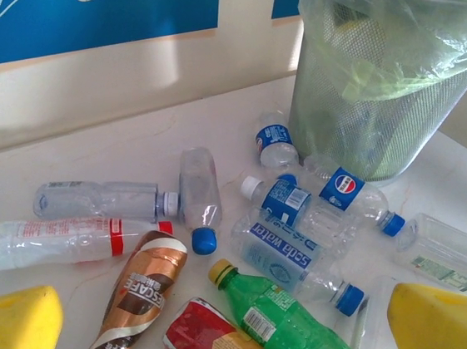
Looking at the image, is the green bottle near (285, 326) situated on the gripper's left or right?
Options: left | right
right
Looking at the image, is the red-labelled bottle near (210, 343) situated on the gripper's left or right?
Options: right | left
left
Looking at the image, is the bin near (376, 81) situated on the gripper's left or right?
Options: left | right
right
Looking at the image, is the brown coffee bottle near (139, 297) situated on the gripper's left or right?
Options: right | left
left
